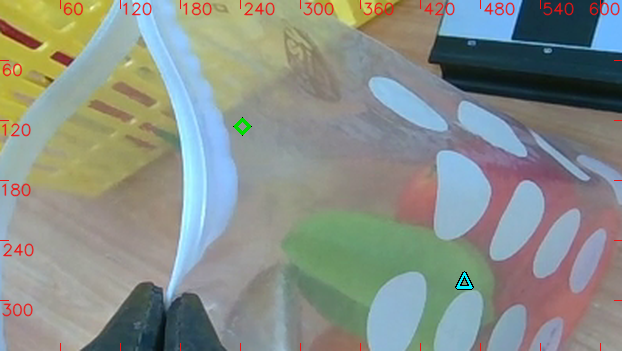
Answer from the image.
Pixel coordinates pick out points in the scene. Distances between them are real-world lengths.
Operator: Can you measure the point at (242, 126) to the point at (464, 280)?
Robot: Roughly 10.5 centimetres.
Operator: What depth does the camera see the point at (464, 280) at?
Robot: Roughly 22.7 centimetres.
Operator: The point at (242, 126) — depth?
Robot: Roughly 15.9 centimetres.
